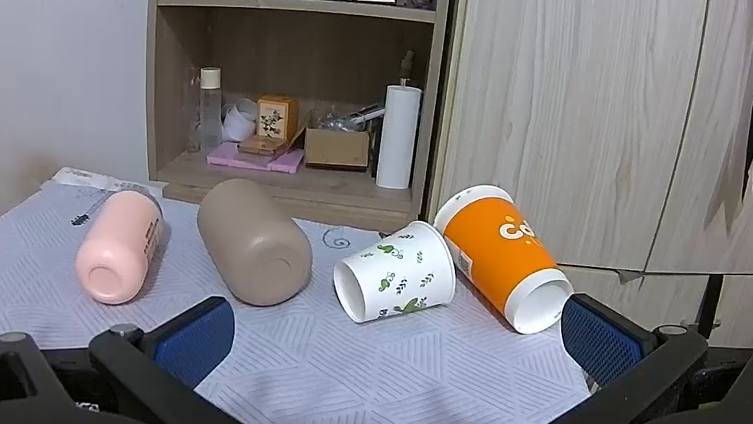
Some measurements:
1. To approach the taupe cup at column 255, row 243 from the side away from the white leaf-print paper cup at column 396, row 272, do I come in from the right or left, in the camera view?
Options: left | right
left
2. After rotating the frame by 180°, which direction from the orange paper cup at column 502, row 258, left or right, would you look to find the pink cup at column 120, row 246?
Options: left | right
right
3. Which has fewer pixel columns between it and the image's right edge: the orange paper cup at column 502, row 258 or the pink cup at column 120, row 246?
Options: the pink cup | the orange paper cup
the orange paper cup
